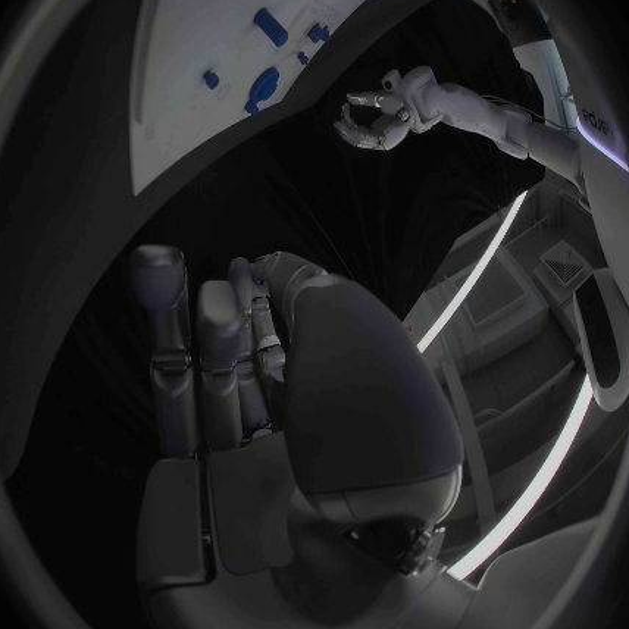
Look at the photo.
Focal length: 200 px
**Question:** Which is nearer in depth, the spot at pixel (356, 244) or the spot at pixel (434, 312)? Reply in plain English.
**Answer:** The spot at pixel (356, 244), by the look of it.

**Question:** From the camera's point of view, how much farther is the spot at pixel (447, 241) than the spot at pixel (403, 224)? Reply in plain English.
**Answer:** The spot at pixel (447, 241) is 24.5 cm farther back.

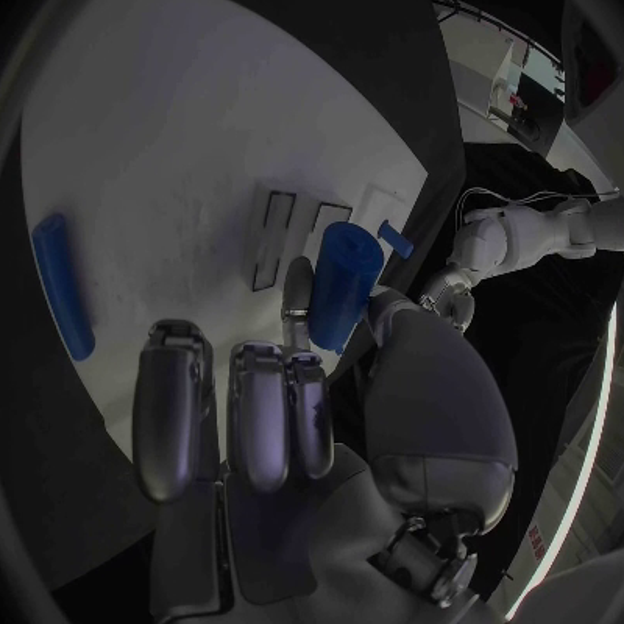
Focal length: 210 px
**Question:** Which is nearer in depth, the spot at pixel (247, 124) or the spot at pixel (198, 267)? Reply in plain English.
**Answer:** The spot at pixel (247, 124), by the look of it.

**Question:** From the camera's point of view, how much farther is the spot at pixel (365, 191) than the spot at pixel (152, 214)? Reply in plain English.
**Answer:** The spot at pixel (365, 191) is 10.5 cm farther back.

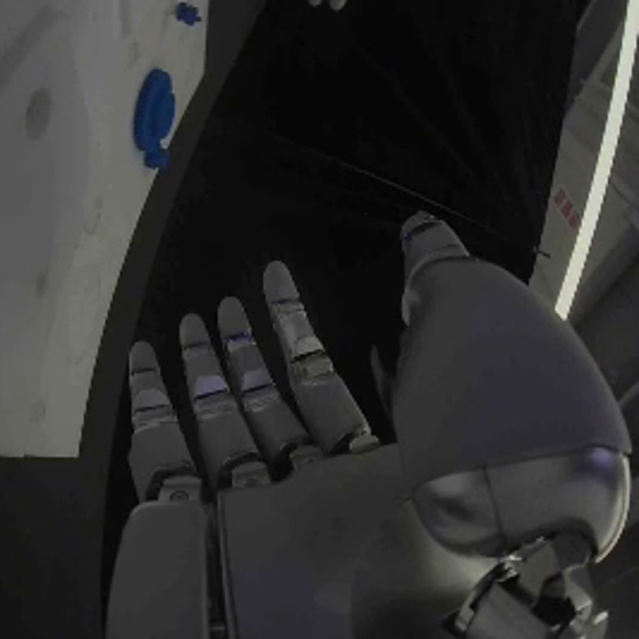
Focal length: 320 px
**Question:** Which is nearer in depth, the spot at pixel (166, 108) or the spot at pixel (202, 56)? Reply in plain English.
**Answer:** The spot at pixel (166, 108), by the look of it.

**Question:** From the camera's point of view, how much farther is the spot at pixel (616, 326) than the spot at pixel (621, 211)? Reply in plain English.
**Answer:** The spot at pixel (616, 326) is 34.1 cm farther back.

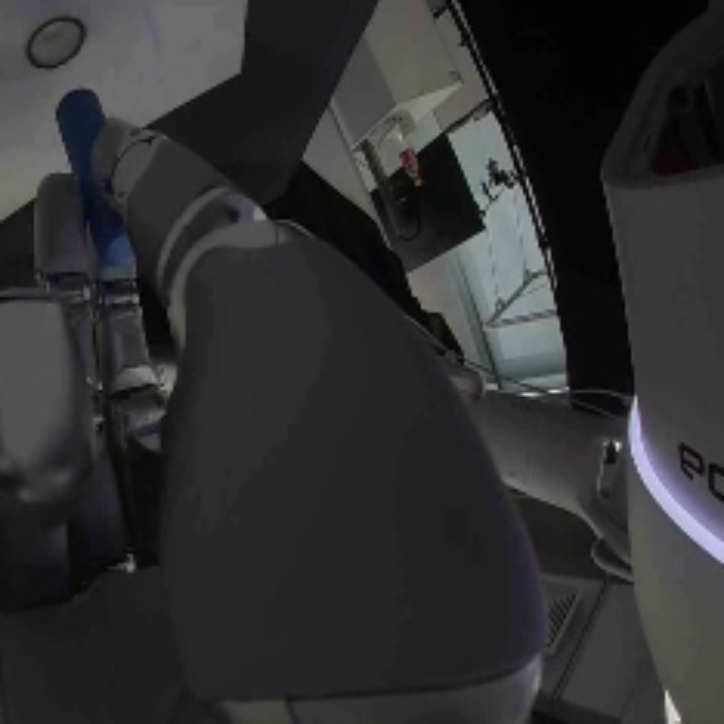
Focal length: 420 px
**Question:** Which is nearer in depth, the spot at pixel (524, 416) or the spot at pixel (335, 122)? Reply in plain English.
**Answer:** The spot at pixel (524, 416), by the look of it.

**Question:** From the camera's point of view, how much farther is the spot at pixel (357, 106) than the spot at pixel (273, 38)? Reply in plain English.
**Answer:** The spot at pixel (357, 106) is 122.8 cm farther back.

